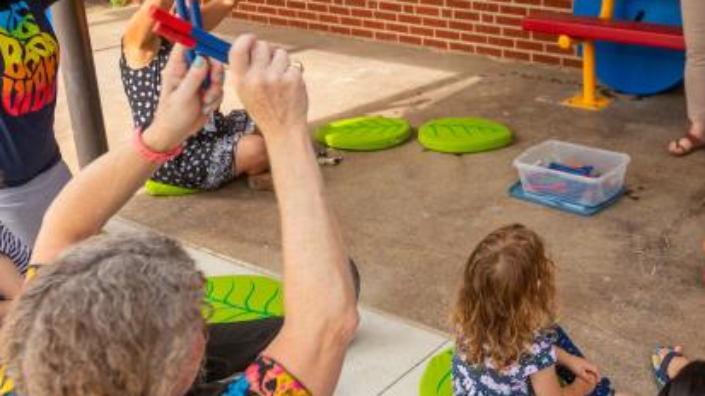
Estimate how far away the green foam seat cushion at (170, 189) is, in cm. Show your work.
Edges: (147, 182), (196, 192)
True size ≈ 23.3 cm
Size in pixels = √((196 - 147)² + (192 - 182)²) = 50 px
Focal length ≈ 1010 px
Distance = focal length · true size / size in pixels = 1010 · 23.3 / 50 = 470.7 cm
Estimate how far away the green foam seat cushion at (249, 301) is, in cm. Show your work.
Edges: (206, 299), (281, 296)
True size ≈ 26.7 cm
Size in pixels = √((281 - 206)² + (299 - 296)²) = 75 px
Distance = focal length · true size / size in pixels = 1010 · 26.7 / 75 = 359.6 cm
